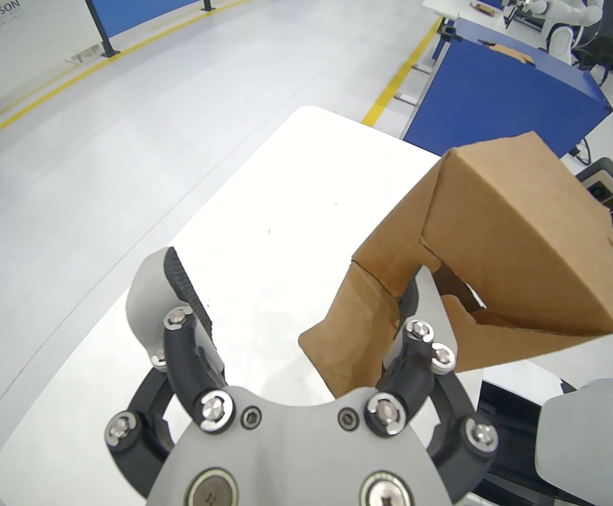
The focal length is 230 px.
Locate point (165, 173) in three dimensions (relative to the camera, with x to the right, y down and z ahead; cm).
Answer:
(-81.9, -52.8, 138.9)

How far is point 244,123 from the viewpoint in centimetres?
164.3

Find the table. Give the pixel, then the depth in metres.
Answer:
(288, 167), 0.531 metres

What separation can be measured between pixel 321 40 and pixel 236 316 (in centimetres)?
312.7

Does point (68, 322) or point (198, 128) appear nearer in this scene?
point (68, 322)

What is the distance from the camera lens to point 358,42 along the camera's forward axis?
2.37 metres

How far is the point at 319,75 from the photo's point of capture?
2.01m

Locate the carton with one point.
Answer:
(503, 250)

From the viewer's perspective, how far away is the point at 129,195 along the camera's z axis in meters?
1.30

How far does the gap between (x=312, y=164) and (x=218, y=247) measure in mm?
296

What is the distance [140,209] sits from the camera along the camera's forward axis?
1.26m

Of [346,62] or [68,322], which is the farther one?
[346,62]

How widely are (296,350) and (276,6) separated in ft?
13.35

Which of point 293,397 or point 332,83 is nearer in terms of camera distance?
point 293,397

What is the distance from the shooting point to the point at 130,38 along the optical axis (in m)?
2.12

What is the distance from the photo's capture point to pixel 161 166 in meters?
1.41

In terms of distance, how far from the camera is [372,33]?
2.51 meters

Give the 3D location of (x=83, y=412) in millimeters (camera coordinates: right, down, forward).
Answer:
(-306, 218, 297)

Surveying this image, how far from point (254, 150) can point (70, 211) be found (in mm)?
1144
